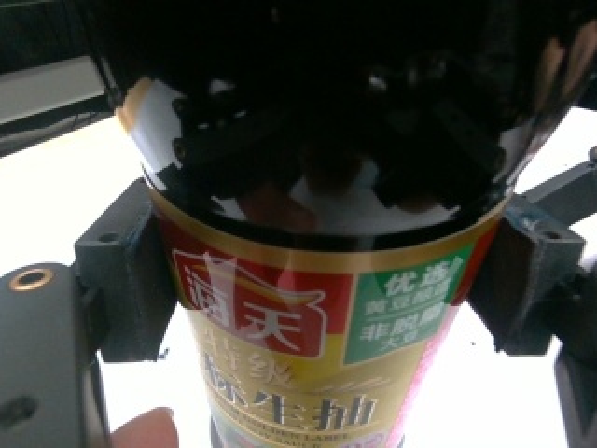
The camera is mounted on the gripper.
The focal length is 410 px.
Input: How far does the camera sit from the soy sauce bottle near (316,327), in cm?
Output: 7.1 centimeters
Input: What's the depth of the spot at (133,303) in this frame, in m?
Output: 0.078 meters
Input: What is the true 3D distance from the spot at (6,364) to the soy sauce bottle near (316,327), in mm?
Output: 47 millimeters
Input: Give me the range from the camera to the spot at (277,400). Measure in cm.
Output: 8.6 centimeters
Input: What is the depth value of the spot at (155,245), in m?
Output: 0.085 meters
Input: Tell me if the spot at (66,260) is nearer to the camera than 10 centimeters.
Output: no
